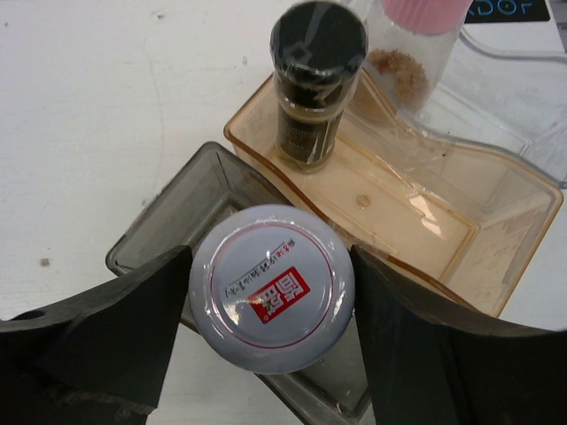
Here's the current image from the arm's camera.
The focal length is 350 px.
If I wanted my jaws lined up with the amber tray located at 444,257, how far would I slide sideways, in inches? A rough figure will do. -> Right by 4 in
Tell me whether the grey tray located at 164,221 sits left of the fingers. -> Yes
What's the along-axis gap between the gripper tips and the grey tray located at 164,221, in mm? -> About 31 mm
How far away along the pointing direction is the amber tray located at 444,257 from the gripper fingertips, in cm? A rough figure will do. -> About 4 cm
